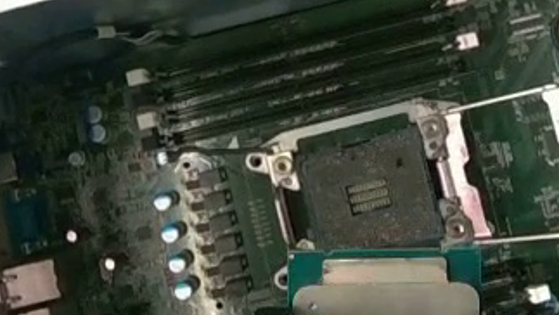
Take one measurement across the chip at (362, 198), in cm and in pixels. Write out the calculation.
Actual size ≈ 5.8 cm
Opposite edges: (308, 212), (432, 182)
Apparent size = √((432 − 308)² + (212 − 182)²) = 128 px
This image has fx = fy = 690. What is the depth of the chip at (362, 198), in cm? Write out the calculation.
Distance = focal length × actual size / apparent size = 690 × 5.8 / 128 = 31.3 cm
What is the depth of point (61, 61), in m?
0.300
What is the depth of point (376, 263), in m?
0.165
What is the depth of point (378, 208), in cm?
31.3
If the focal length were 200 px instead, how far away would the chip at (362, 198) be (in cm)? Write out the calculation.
Distance = focal length × actual size / apparent size = 200 × 5.8 / 128 = 9.1 cm
